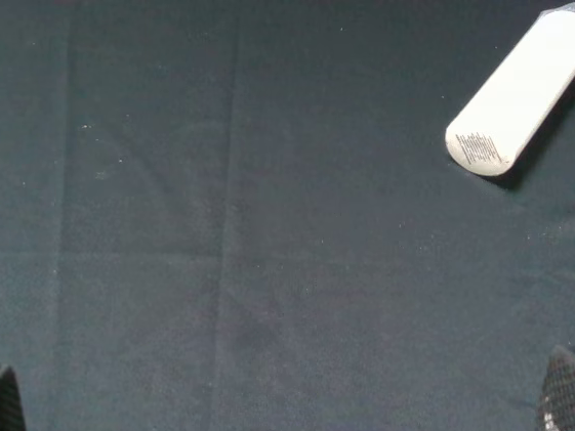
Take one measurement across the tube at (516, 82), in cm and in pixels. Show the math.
True size ≈ 4.8 cm
Opposite edges: (498, 67), (551, 110)
Size in pixels = √((551 − 498)² + (110 − 67)²) = 68 px
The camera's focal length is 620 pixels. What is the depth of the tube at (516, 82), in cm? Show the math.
Distance = focal length × true size ÷ size in pixels = 620 × 4.8 ÷ 68 = 43.8 cm
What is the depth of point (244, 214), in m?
0.424
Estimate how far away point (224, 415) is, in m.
0.350
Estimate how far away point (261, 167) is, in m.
0.447
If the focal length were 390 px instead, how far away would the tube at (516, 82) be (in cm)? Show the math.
Distance = focal length × true size ÷ size in pixels = 390 × 4.8 ÷ 68 = 27.5 cm
